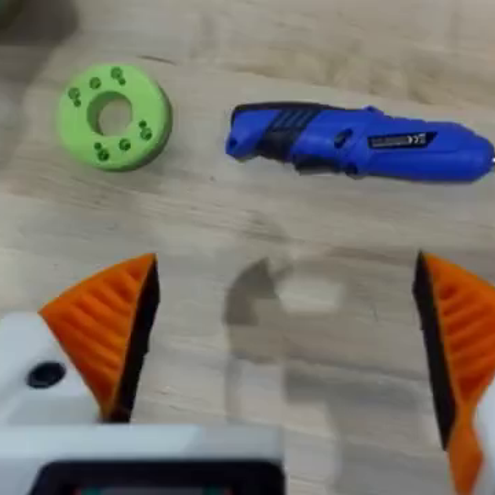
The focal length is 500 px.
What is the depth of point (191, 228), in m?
0.416
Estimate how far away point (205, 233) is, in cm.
41.6
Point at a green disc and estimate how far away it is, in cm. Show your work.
Location: (113, 151)
Edges: (58, 117), (171, 117)
Size in pixels = 171 - 58 = 113 px
Physical size ≈ 9.1 cm
Distance from the camera = focal length · physical size / size in pixels = 500 · 9.1 / 113 = 40.3 cm
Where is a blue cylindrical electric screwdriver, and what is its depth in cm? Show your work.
Location: (358, 143)
Edges: (230, 132), (494, 152)
Size in pixels = √((494 - 230)² + (152 - 132)²) = 265 px
Physical size ≈ 19.8 cm
Distance from the camera = focal length · physical size / size in pixels = 500 · 19.8 / 265 = 37.4 cm
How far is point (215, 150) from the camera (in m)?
0.421
